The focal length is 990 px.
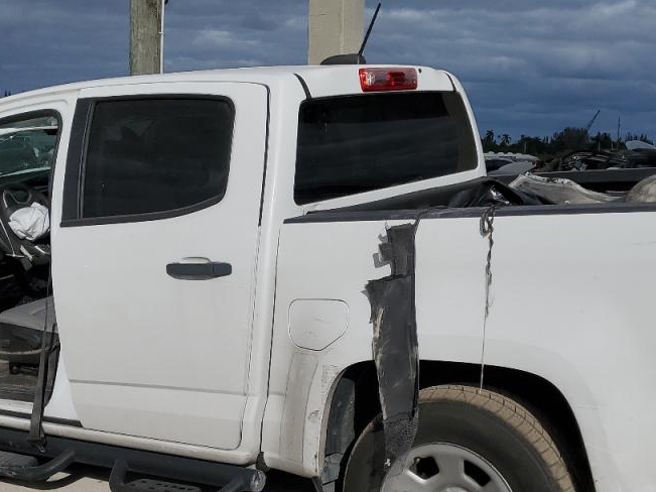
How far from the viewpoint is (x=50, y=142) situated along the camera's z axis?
6.49 m

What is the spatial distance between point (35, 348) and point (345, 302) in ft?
7.04

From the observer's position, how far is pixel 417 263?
336 cm

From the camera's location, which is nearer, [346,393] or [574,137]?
[346,393]

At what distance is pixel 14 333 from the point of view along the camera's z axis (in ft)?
16.5

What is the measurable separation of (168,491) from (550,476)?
166 centimetres

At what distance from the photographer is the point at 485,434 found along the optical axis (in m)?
3.23

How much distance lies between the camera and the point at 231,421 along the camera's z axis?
3853mm

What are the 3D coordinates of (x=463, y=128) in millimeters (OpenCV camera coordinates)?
(670, -578, 4932)

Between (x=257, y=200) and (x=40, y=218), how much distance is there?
6.19 ft

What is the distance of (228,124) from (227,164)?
0.55ft

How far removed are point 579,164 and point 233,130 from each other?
399 inches

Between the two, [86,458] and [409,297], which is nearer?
[409,297]

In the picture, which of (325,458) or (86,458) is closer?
(325,458)

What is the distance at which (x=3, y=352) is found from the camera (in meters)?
5.09

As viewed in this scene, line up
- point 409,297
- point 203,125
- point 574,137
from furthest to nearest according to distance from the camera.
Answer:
point 574,137 → point 203,125 → point 409,297

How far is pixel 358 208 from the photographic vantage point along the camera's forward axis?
4016 millimetres

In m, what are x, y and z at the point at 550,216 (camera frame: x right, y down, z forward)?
(0.70, -0.09, 3.11)

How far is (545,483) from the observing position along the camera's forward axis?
3.14m

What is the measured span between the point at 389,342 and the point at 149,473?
141 cm

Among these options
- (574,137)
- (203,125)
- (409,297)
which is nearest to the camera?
(409,297)

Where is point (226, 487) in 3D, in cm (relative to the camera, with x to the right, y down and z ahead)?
(-41, 96, 387)

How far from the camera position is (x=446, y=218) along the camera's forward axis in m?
3.31
